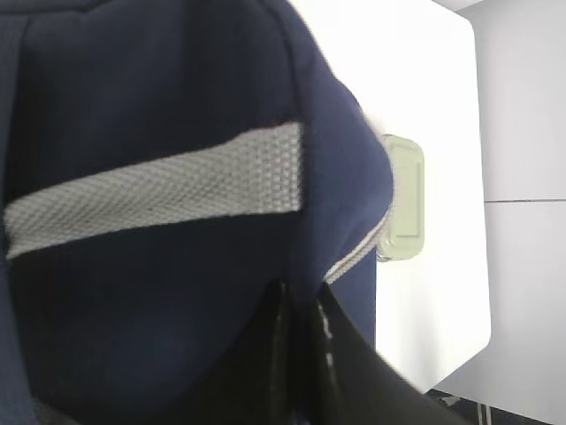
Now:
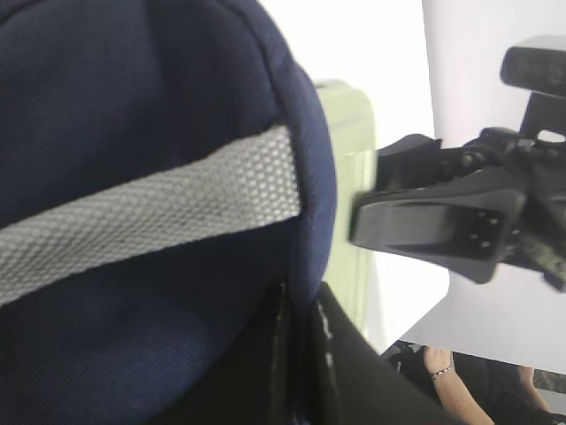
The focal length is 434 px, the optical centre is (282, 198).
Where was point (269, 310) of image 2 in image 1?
on the gripper
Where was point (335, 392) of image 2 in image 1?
on the gripper
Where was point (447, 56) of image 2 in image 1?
[499, 108]
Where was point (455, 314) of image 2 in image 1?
[497, 369]
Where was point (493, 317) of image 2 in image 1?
[536, 376]
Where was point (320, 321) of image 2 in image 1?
on the gripper
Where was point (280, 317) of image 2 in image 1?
on the gripper
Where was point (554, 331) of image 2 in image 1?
out of view
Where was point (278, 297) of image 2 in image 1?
on the gripper
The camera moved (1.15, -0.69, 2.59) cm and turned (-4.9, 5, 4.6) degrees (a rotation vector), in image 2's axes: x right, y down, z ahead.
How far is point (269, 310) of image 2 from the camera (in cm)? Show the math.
Match in image 1: it moves with the camera, so can't triangulate
Depth: about 10.0 cm
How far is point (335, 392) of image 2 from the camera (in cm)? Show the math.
Match in image 1: it moves with the camera, so can't triangulate
Depth: about 6.9 cm
